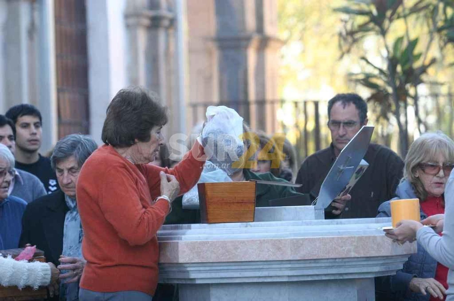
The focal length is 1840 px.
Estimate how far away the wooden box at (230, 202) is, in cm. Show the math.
Edges: (199, 202), (255, 202)
True size ≈ 25.3 cm
Size in pixels = 255 - 199 = 56 px
Depth = focal length * true size / size in pixels = 1840 * 25.3 / 56 = 831.3 cm
